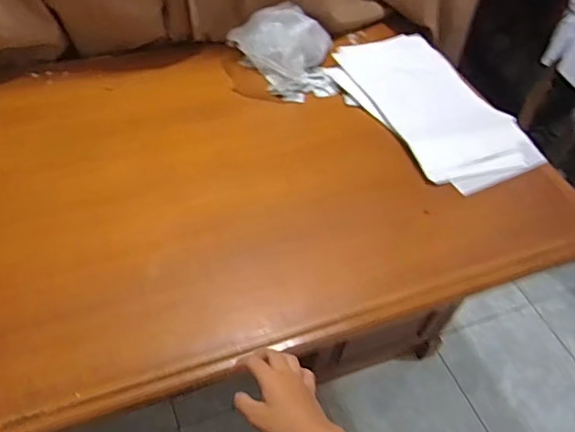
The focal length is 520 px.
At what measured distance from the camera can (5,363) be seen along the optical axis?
26.34 inches

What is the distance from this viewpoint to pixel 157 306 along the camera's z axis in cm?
77.3

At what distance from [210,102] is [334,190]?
33.1 cm

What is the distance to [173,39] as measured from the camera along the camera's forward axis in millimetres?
1139

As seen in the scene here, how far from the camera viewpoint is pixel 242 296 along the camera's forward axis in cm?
80.1

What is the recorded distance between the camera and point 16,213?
0.84 meters

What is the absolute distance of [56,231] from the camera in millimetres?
834

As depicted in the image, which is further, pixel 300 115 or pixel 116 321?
pixel 300 115

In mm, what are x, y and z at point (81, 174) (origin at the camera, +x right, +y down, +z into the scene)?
(-373, -73, 927)

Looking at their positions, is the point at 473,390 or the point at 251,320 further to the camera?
the point at 473,390

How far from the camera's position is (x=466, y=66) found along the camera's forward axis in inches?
77.80

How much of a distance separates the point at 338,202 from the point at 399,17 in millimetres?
549

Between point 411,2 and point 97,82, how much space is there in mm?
721

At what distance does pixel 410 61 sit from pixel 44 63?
82.0 centimetres

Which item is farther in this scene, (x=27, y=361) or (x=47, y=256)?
(x=47, y=256)

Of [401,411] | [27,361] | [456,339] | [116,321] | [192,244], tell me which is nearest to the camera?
[27,361]

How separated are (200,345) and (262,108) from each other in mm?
542

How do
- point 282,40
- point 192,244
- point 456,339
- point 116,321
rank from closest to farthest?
point 116,321
point 192,244
point 282,40
point 456,339

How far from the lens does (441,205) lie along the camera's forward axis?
37.55 inches

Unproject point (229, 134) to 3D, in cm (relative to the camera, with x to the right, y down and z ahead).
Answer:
(-11.8, -16.0, 104.0)

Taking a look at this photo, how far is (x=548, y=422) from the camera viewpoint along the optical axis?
4.631 ft

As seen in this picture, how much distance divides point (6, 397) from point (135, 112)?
602 millimetres

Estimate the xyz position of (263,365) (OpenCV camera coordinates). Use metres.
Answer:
(-0.027, 0.167, 0.568)
